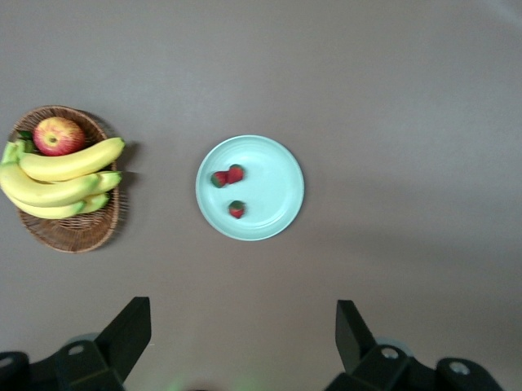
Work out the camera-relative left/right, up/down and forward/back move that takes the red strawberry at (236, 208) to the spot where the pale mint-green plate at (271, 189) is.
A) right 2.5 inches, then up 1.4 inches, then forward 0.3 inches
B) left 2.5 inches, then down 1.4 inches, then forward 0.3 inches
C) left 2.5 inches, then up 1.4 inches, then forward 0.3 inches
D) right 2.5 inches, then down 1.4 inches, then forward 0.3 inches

A

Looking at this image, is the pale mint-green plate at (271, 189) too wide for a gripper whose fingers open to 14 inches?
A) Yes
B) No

B

